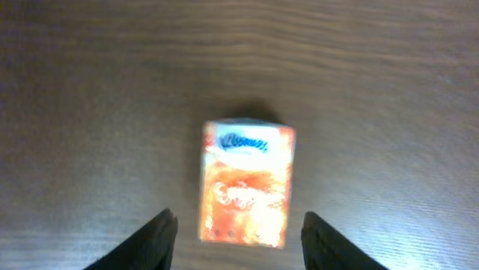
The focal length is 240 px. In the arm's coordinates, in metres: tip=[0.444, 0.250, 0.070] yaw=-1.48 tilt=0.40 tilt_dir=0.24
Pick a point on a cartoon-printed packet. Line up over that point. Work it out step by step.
Cartoon-printed packet: at (248, 145)
Going straight down, the gripper lands at: (242, 193)
Offset right in the image ≈ 0.004 m
Offset up in the image ≈ 0.028 m
Image right, in the arm's axes = (cos(yaw), sin(yaw)) = (cos(-1.48), sin(-1.48)) = (0.091, -0.996)
Image up, in the arm's axes = (-sin(yaw), cos(yaw)) = (0.996, 0.091)
Move = offset right × image right + offset up × image up = 0.004 × (0.091, -0.996) + 0.028 × (0.996, 0.091) = (0.028, -0.001) m
Goal = tip + move = (0.444, 0.250) + (0.028, -0.001) = (0.472, 0.249) m
Distance to move = √(0.028² + (-0.001)²) = 0.028 m
Lined up already (within 0.02 m)? 0.028 ≥ 0.02, so no
